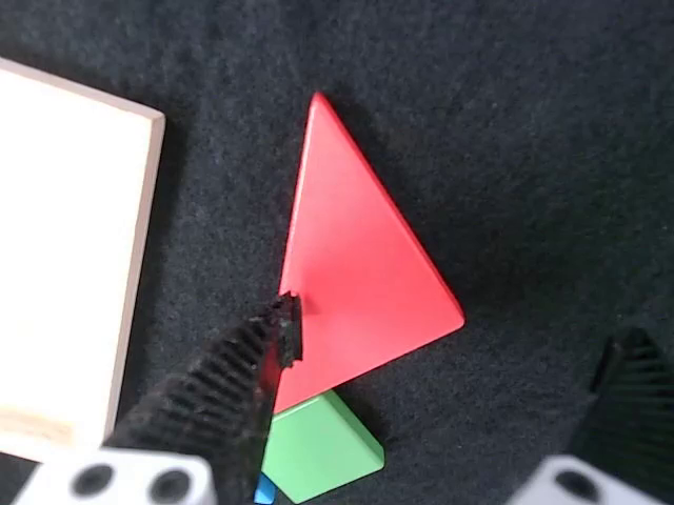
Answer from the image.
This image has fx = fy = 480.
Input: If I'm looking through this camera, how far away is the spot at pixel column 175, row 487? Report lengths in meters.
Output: The depth is 0.073 meters.
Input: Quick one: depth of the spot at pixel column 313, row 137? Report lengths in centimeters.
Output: Looks like 10.9 centimeters.
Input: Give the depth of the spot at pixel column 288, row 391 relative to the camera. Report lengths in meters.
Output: 0.142 meters or so.
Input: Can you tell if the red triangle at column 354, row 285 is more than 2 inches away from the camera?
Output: yes
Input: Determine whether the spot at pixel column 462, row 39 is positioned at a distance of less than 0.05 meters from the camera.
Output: no
